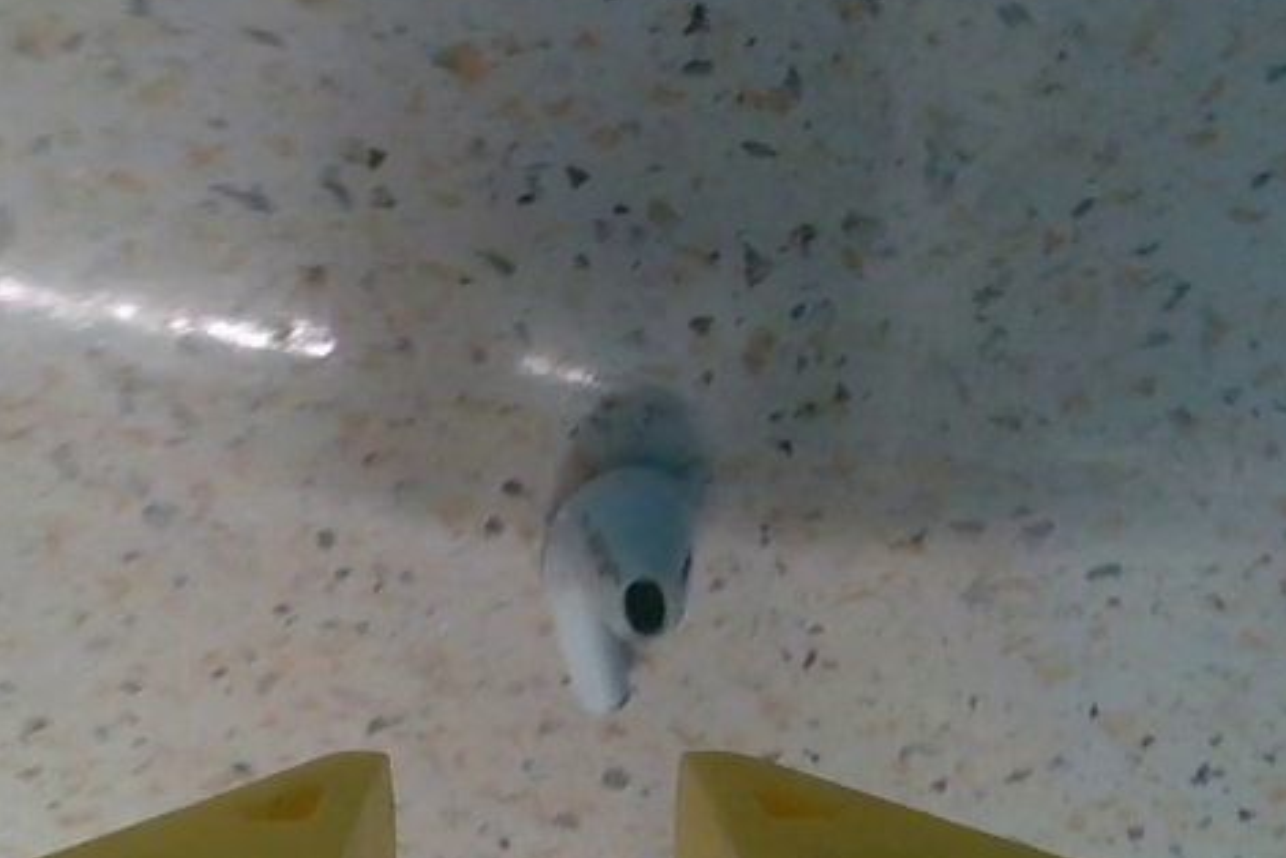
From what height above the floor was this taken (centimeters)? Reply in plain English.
It's 8.7 cm up.
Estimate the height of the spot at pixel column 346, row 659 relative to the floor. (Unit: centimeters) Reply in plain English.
Its height is 0.0 cm.
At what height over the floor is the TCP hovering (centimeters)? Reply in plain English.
The drop is 2.6 cm.
